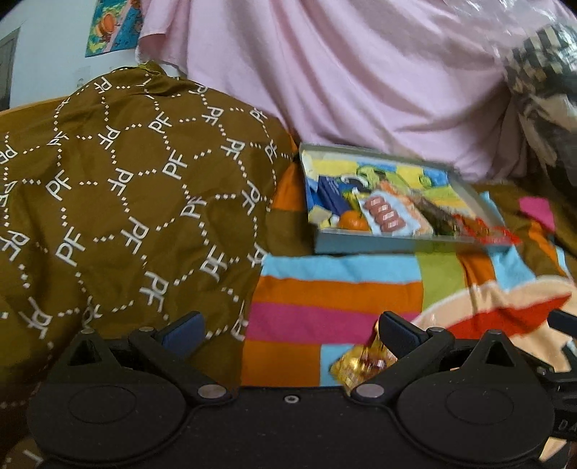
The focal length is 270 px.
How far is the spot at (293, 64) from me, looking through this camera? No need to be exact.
From the viewpoint of this photo, the spot at (293, 64) is 44 cm away.

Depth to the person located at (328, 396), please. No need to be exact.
I can't answer that: there isn't a person in the photo.

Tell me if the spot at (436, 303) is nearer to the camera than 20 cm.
no

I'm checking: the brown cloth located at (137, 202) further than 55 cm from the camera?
no

